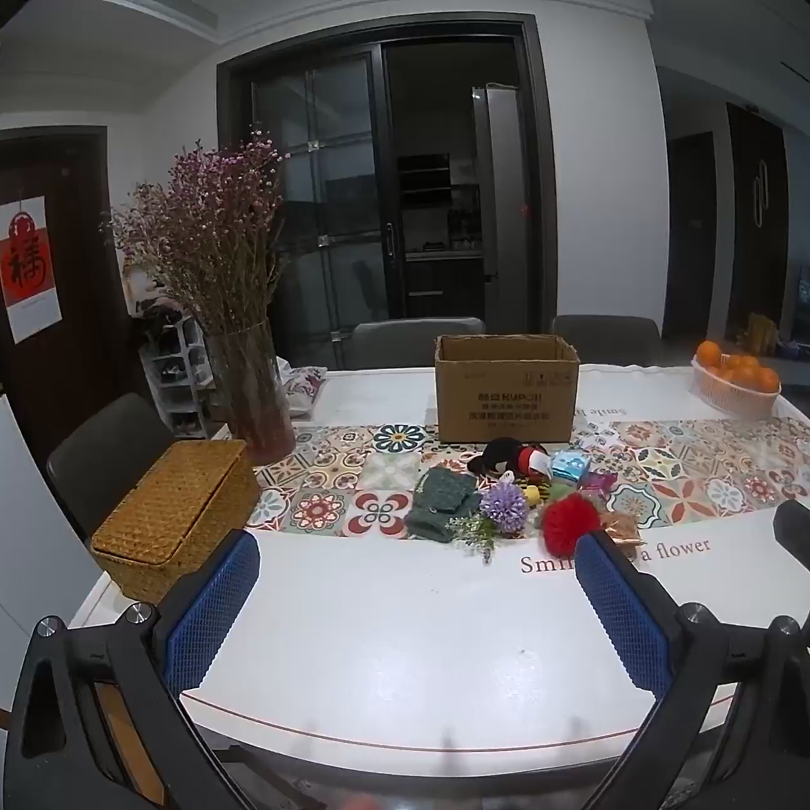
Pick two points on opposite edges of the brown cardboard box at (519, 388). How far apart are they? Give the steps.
Physical span ≈ 22.7 cm
Opposite edges: (436, 388), (576, 388)
Apparent span = 576 - 436 = 140 px
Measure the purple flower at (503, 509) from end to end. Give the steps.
Physical span ≈ 4.9 cm
Opposite edges: (493, 520), (522, 491)
Apparent span = √((522 - 493)² + (520 - 491)²) = 41 px
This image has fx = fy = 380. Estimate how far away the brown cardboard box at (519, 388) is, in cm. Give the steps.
Depth = focal length · physical span / apparent span = 380 · 22.7 / 140 = 61.6 cm
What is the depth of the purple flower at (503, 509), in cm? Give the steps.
Depth = focal length · physical span / apparent span = 380 · 4.9 / 41 = 45.4 cm
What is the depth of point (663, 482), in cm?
51.0
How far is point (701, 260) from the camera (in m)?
2.299
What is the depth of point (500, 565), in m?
0.424
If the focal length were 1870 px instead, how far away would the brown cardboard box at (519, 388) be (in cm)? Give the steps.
Depth = focal length · physical span / apparent span = 1870 · 22.7 / 140 = 303.2 cm
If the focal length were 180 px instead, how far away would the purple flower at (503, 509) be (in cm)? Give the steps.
Depth = focal length · physical span / apparent span = 180 · 4.9 / 41 = 21.5 cm
